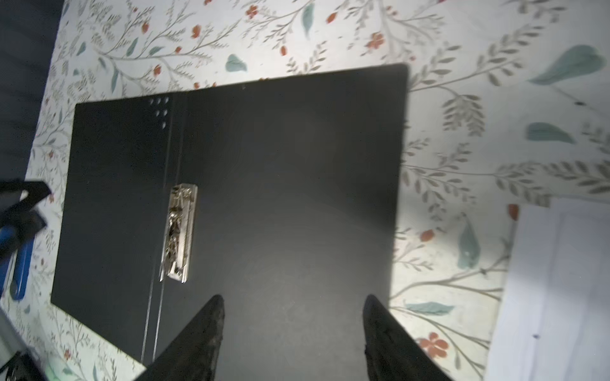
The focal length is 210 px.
Robot, is the metal clip at column 183, row 196 under 100 millimeters from your finger tips? Answer in JSON.

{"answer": false}

